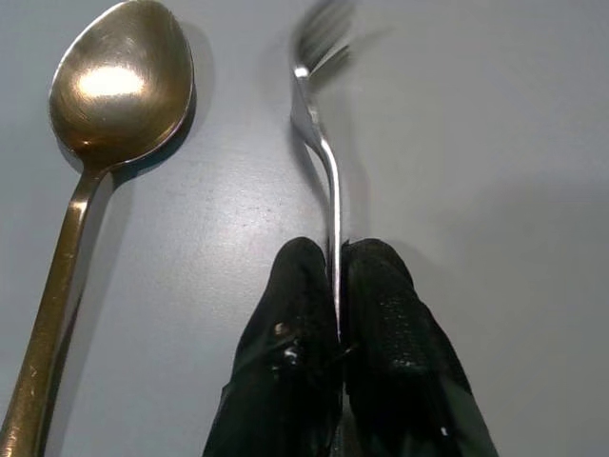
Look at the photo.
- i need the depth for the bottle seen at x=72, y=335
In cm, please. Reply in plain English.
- No bottle in view, so I can't say.
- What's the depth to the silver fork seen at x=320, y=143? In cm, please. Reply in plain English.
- Roughly 10.4 cm from the viewpoint.
